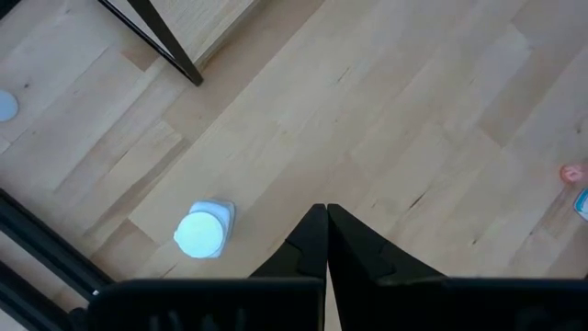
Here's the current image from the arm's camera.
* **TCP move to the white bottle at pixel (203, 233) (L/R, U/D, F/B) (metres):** 0.089 left, 0.082 down, 0.121 forward
